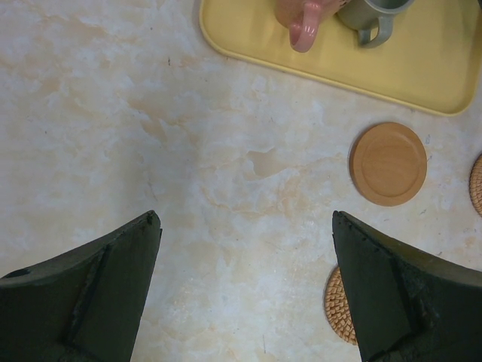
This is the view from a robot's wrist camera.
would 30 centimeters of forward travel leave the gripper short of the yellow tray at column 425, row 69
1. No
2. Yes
1
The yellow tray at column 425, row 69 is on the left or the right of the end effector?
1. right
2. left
1
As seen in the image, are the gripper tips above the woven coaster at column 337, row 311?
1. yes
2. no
1
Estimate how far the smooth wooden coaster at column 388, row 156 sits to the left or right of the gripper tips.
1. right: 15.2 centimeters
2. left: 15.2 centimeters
1
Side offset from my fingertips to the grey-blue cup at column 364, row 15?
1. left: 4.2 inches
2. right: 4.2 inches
2
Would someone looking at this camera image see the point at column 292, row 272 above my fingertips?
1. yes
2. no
2
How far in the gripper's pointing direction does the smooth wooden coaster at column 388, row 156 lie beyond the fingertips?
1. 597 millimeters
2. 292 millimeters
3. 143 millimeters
3
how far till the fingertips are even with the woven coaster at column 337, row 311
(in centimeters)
1.4 centimeters
